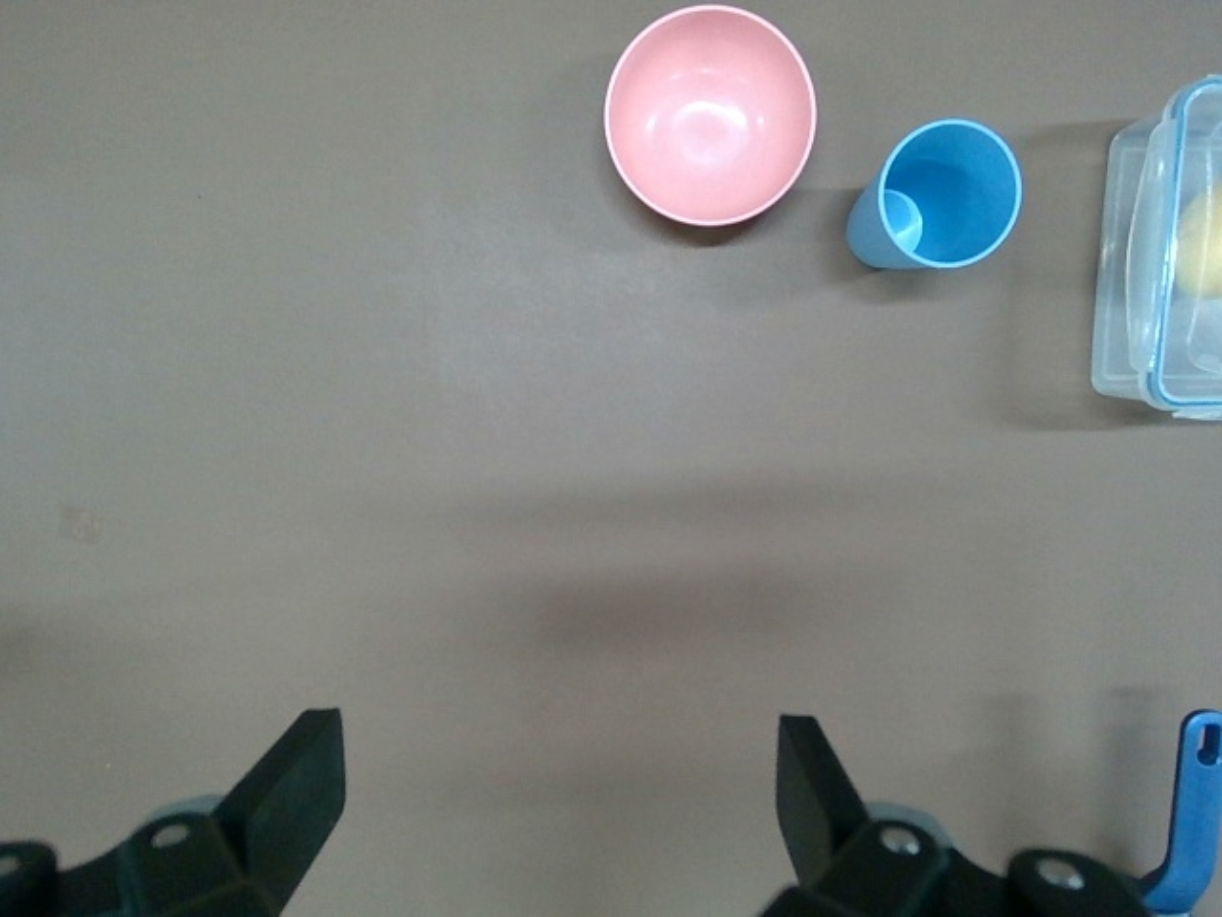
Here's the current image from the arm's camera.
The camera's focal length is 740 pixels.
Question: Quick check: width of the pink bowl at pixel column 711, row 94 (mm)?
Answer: Around 133 mm, I'd say.

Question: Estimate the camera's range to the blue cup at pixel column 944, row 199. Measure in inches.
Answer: I'd say 19.3 in.

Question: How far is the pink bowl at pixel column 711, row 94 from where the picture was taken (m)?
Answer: 0.502 m or so.

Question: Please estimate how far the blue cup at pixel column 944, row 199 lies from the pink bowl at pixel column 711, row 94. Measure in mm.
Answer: I get 172 mm.

